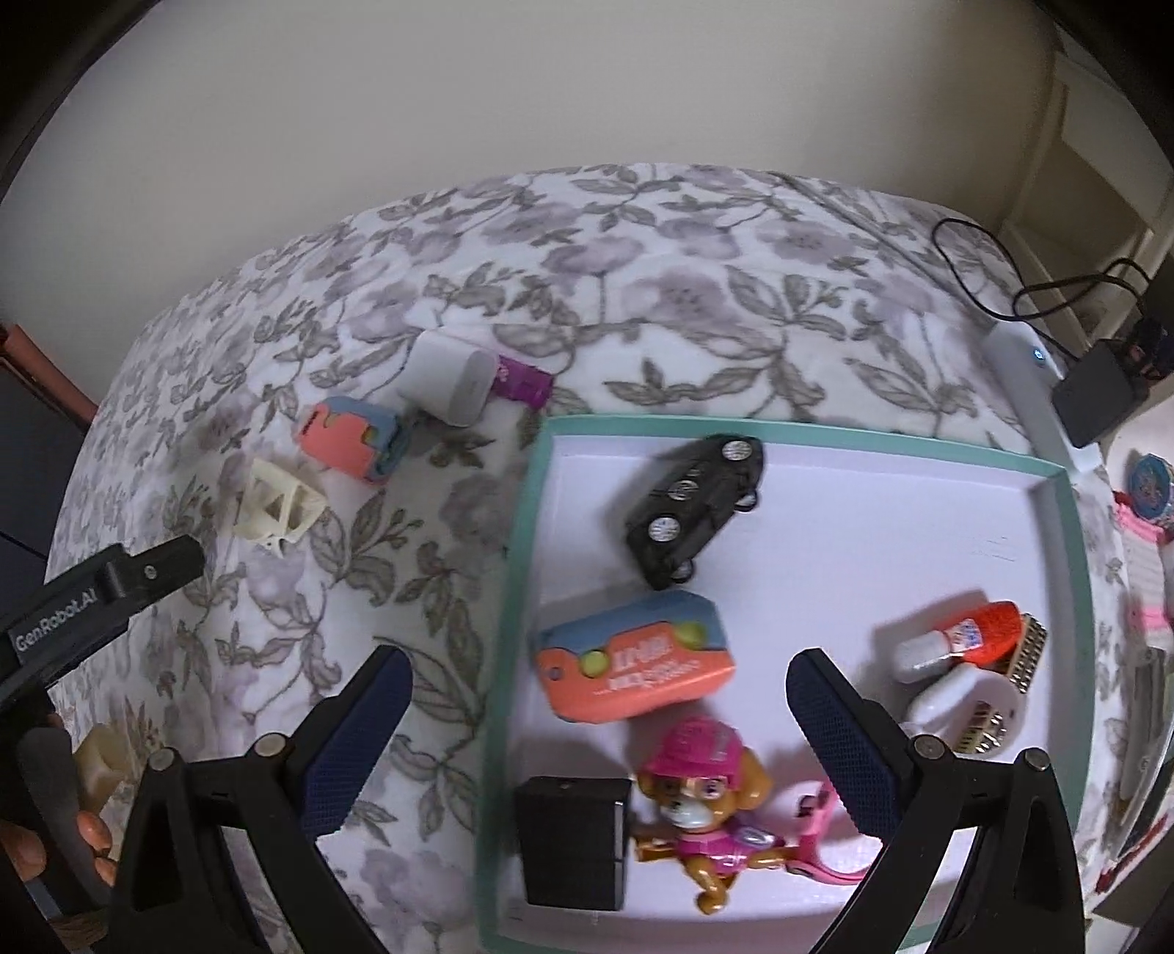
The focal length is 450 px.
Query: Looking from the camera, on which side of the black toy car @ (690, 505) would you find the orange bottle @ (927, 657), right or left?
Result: right
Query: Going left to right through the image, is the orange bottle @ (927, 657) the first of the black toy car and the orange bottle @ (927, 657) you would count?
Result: no
